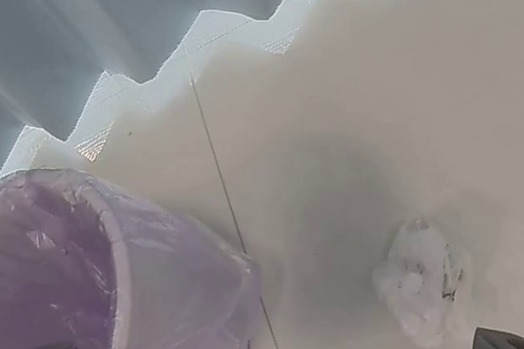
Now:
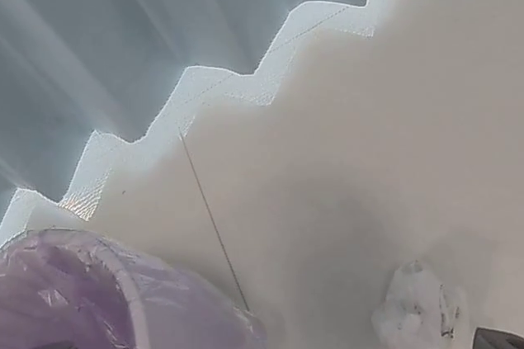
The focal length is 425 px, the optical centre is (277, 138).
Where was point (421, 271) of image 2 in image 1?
[426, 228]
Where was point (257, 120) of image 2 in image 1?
[271, 68]
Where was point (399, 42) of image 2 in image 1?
[422, 0]
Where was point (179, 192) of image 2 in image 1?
[186, 136]
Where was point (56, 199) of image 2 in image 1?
[63, 138]
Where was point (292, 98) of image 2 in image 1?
[308, 49]
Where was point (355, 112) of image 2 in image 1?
[371, 67]
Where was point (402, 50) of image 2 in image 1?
[424, 8]
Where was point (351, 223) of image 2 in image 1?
[359, 178]
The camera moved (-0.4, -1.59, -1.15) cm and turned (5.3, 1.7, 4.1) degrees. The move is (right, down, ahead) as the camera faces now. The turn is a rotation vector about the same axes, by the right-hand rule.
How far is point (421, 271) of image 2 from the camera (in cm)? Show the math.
Same point in image 1: (426, 228)
Lens distortion: too large to triangulate
Depth ≈ 34.5 cm
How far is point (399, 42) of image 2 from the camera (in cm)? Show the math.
Same point in image 1: (422, 0)
Lens distortion: too large to triangulate
Depth ≈ 61.5 cm
